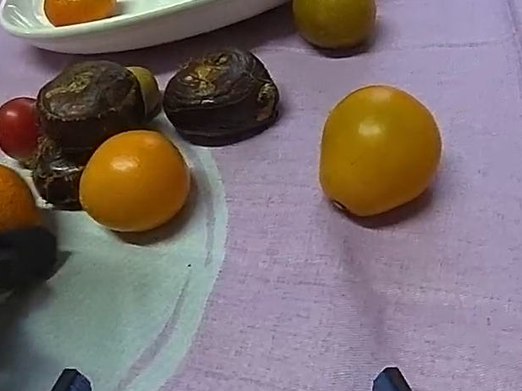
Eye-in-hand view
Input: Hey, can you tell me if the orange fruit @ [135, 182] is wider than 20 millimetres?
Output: Yes
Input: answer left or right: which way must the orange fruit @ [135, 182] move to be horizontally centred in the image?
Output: Right
